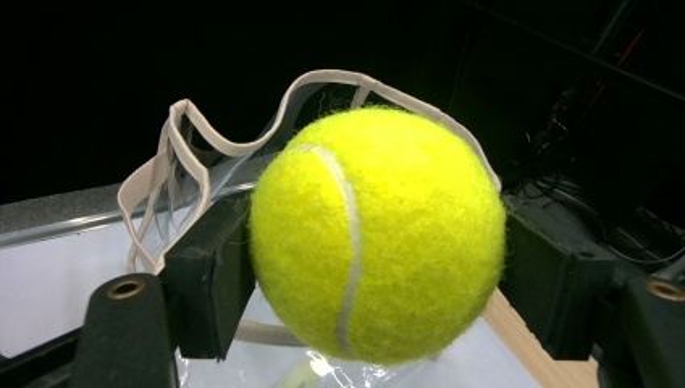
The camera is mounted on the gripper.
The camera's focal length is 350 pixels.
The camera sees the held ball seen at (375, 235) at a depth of 2.2 in.
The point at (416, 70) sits 52.4 in from the camera.
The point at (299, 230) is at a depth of 2.4 in.
